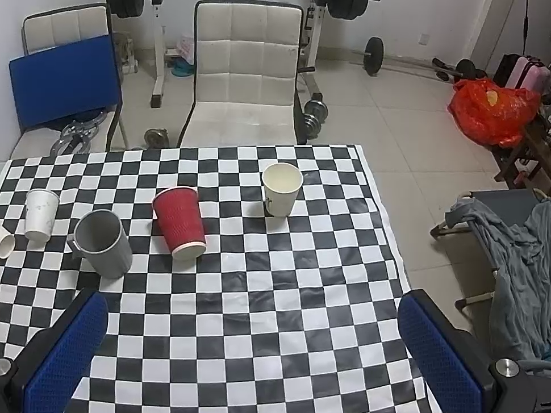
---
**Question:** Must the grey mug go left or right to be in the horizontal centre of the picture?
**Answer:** Right

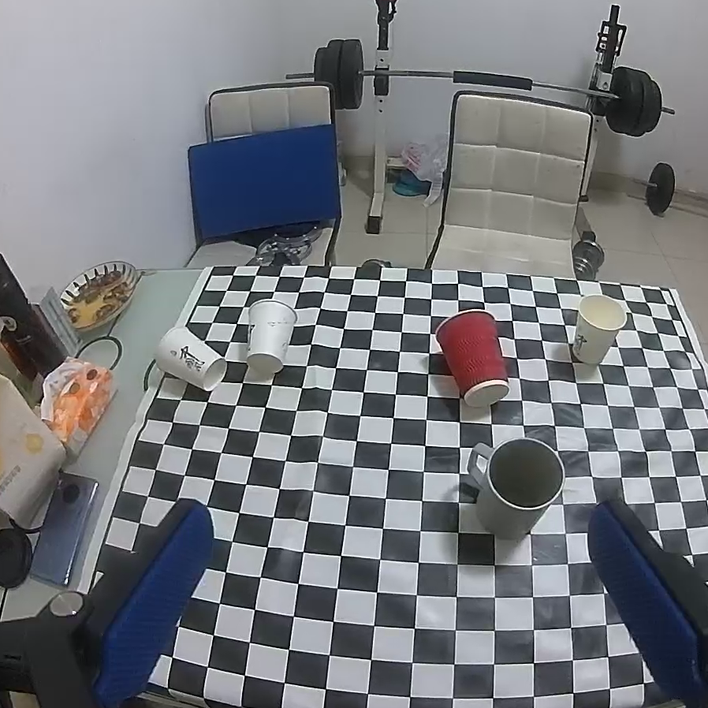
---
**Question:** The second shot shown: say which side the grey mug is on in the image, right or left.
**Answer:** Right

